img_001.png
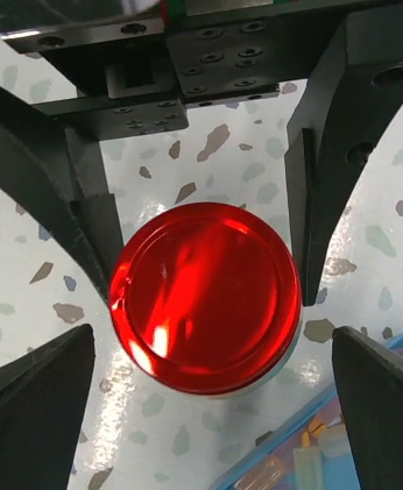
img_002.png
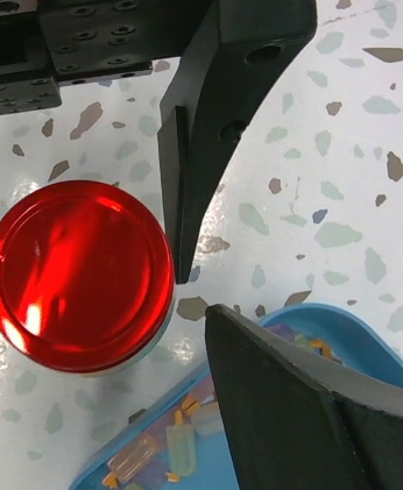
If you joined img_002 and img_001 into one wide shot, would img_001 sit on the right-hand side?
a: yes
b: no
b

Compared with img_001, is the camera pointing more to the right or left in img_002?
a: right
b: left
a

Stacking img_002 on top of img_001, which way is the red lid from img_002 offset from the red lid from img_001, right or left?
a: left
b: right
a

